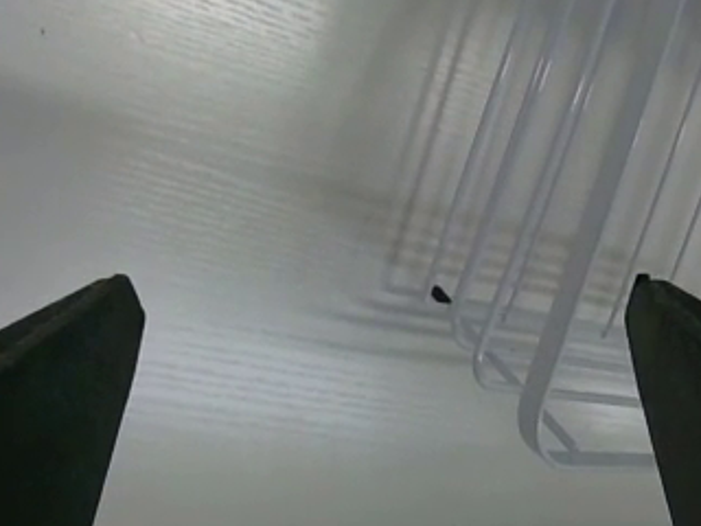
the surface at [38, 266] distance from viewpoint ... 29.4 cm
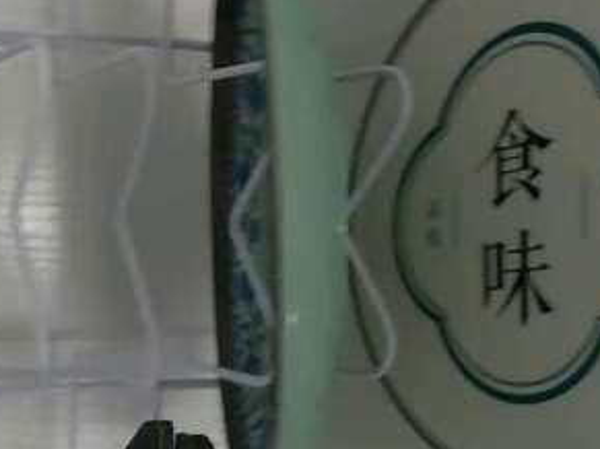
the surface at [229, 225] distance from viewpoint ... 26.4 cm
